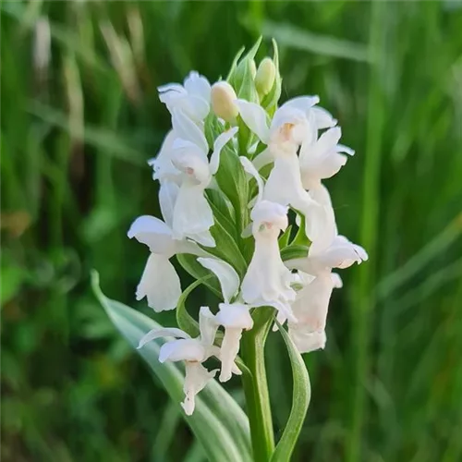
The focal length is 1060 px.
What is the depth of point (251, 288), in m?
0.152
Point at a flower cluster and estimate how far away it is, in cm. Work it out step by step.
Position in the image: (253, 224)
Edges: (189, 413), (253, 50)
Span in pixels = sqrt((253 - 189)^2 + (413 - 50)^2) = 369 px
Physical span: about 5.6 cm
Depth = focal length * physical span / span in pixels = 1060 * 5.6 / 369 = 16.1 cm
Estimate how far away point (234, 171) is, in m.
0.159
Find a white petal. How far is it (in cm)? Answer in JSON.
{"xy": [313, 304], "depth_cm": 15.9}
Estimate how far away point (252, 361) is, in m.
0.164
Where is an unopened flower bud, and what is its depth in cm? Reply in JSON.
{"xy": [224, 101], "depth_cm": 15.6}
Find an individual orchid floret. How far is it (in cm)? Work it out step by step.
Position in the image: (288, 162)
Edges: (257, 104), (323, 245)
Span in pixels = sqrt((323 - 257)^2 + (245 - 104)^2) = 156 px
Physical span: about 2.3 cm
Depth = focal length * physical span / span in pixels = 1060 * 2.3 / 156 = 15.6 cm
